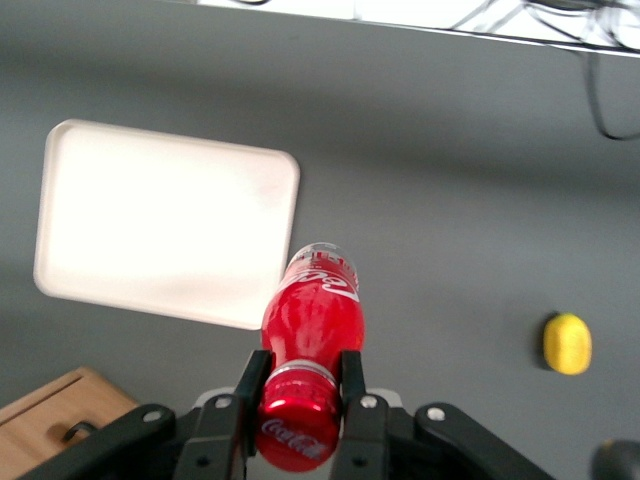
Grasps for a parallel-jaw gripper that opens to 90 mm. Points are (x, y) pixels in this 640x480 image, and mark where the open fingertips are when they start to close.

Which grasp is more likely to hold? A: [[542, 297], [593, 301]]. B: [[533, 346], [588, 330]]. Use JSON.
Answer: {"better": "B", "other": "misses"}

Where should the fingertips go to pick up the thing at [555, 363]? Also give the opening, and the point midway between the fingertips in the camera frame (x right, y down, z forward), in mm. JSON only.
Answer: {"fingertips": [[532, 339], [591, 342]], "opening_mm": 84, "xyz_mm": [343, 146, 553]}

